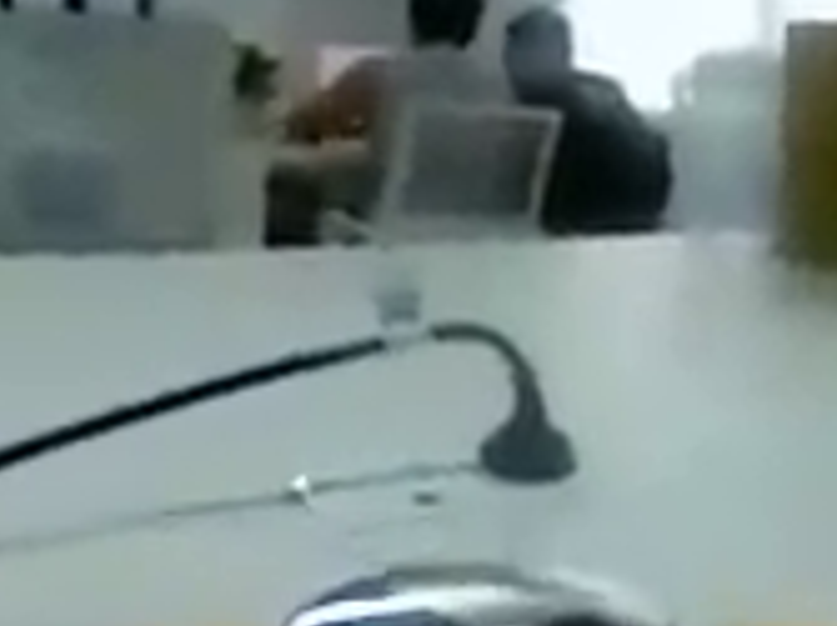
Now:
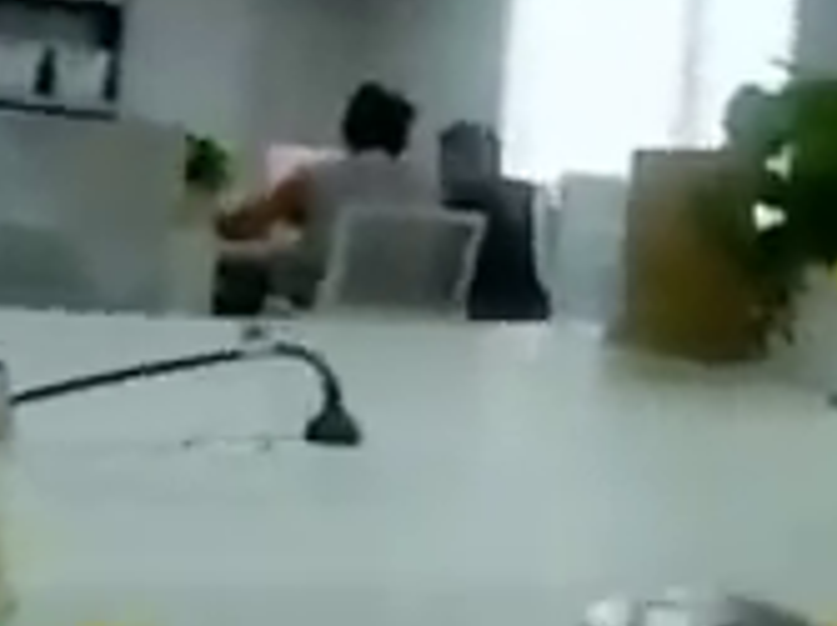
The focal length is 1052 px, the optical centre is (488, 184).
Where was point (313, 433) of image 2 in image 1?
[485, 454]
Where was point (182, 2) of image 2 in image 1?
out of view
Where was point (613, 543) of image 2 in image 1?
out of view
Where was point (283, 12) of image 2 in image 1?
out of view
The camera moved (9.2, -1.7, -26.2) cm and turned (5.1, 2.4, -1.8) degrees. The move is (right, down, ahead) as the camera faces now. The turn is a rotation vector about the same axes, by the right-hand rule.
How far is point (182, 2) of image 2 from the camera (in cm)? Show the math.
Same point in image 1: out of view, so can't triangulate
Depth by eye ≈ 525.3 cm
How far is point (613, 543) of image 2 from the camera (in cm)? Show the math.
Same point in image 1: out of view, so can't triangulate
Depth by eye ≈ 50.6 cm
